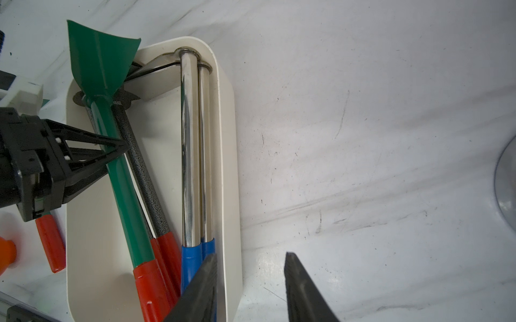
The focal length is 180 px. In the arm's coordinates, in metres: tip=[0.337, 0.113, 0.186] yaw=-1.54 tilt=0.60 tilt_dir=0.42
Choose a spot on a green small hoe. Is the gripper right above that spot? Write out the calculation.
Green small hoe: at (119, 183)
Spot straight below the gripper: (282, 209)
Gap right in the image ~ -0.188 m
Gap up in the image ~ 0.033 m
Image right, in the arm's axes = (cos(yaw), sin(yaw)) = (cos(-1.54), sin(-1.54)) = (0.031, -1.000)
Image up, in the arm's axes = (-sin(yaw), cos(yaw)) = (1.000, 0.031)
Move = gap right * image right + gap up * image up = -0.188 * (0.031, -1.000) + 0.033 * (1.000, 0.031) = (0.027, 0.189) m
Goal = tip + move = (0.337, 0.113) + (0.027, 0.189) = (0.364, 0.302) m
Distance to move = sqrt(0.027**2 + 0.189**2) = 0.191 m
Lined up (within 0.02 m)? 0.191 >= 0.02, so no
